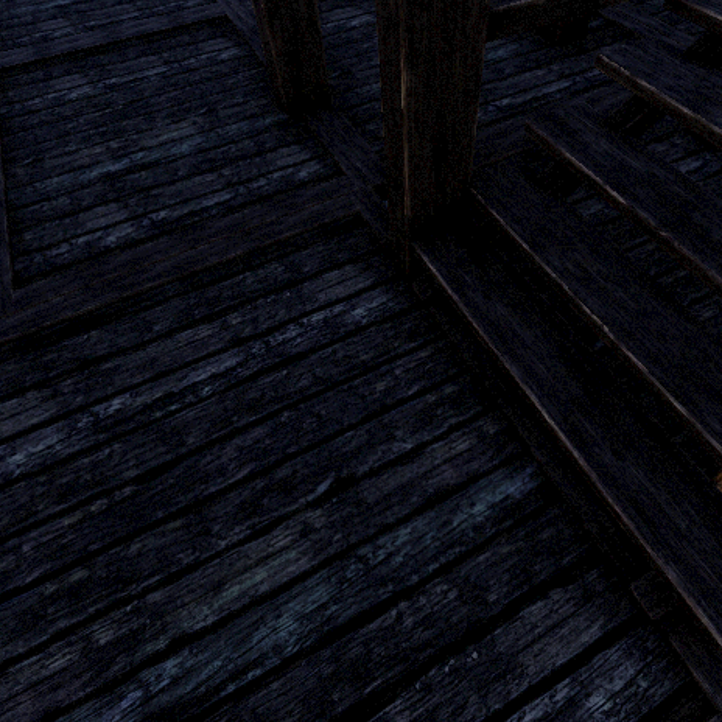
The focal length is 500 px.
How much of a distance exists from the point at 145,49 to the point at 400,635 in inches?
191

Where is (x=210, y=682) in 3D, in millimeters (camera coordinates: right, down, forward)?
(-492, 1068, 1814)

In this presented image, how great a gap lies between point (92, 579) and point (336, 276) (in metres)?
1.69

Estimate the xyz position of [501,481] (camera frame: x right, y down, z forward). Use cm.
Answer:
(59, 49, 205)

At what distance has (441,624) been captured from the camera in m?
1.82

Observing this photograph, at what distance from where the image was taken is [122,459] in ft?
7.46

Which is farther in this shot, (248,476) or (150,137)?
(150,137)

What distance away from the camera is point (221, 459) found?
223cm

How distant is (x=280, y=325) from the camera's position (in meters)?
2.58

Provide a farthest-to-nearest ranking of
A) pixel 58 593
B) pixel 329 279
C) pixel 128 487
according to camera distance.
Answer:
pixel 329 279
pixel 128 487
pixel 58 593

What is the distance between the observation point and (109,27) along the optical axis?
4.49 meters

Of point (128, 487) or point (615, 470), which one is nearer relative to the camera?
point (615, 470)

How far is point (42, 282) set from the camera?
284 cm

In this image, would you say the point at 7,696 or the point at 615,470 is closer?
the point at 615,470

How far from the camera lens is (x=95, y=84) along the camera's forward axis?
401 cm

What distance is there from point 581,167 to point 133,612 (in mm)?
2459

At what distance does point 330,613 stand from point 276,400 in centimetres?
91

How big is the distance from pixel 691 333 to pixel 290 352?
1730 millimetres

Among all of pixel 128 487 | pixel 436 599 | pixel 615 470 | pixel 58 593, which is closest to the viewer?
pixel 615 470

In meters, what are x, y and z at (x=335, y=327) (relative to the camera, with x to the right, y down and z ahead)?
(-0.12, -0.18, 2.54)

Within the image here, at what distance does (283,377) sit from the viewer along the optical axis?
241cm

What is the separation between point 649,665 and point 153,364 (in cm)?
237

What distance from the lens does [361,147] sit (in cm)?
326
